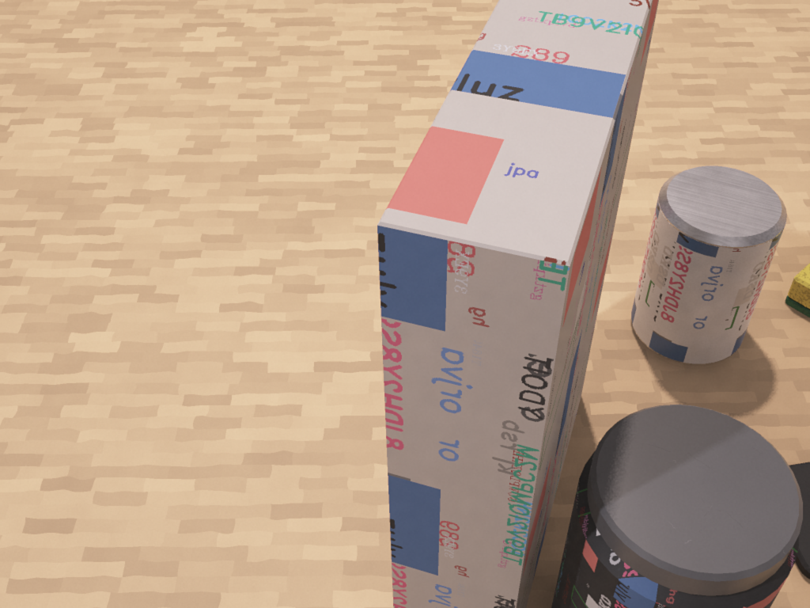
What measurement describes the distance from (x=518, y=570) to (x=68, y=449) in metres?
0.32

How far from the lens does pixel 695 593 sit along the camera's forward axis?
0.35 metres

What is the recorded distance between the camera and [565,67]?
12.25 inches

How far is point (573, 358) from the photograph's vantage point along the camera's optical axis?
38.1 centimetres

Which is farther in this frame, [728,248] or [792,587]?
[728,248]

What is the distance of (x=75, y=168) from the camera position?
0.76 metres

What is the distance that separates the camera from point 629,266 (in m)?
0.67

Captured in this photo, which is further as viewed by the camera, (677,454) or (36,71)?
(36,71)

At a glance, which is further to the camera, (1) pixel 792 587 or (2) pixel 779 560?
(1) pixel 792 587

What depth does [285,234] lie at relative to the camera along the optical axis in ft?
2.30

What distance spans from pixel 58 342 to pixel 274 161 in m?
0.23

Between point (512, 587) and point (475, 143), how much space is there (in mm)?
185

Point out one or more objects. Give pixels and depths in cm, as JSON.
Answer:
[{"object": "jar", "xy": [680, 516], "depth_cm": 35.7}]

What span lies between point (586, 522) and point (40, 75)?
2.293ft

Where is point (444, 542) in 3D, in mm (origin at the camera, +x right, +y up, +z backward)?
(16, -93, -364)

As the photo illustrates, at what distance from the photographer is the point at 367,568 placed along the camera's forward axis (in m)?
0.51

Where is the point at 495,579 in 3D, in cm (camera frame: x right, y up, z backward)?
(3.6, -10.9, -37.1)

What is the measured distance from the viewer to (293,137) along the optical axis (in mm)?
787
